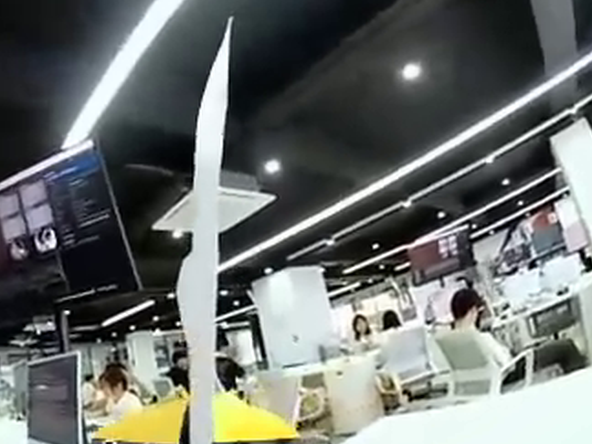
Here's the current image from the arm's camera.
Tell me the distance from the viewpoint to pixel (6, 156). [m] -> 2.44 m.
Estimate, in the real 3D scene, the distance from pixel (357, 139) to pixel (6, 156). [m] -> 3.34 m.
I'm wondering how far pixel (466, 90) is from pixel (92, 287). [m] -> 3.99 m.
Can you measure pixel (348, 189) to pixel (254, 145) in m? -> 1.77 m.
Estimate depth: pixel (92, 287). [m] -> 0.75 m.
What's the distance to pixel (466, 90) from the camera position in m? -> 3.64 m.
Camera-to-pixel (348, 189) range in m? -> 4.94 m.
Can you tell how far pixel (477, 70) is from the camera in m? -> 3.36 m.
